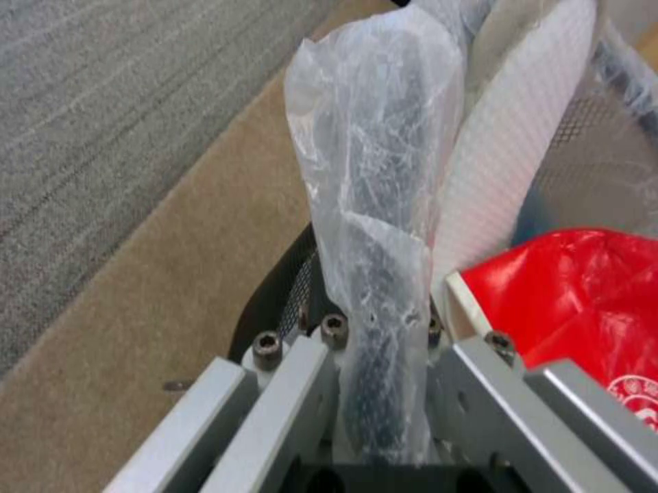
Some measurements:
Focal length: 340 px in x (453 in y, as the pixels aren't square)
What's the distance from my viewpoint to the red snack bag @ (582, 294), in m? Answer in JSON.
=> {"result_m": 0.133}
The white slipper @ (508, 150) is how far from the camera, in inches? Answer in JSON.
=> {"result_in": 4.8}
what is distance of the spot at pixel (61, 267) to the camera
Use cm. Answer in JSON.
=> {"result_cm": 36.3}
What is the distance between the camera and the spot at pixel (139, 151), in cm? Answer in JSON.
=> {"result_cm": 45.8}
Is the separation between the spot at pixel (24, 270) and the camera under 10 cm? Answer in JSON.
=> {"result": false}
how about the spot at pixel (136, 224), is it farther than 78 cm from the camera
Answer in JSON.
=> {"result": false}
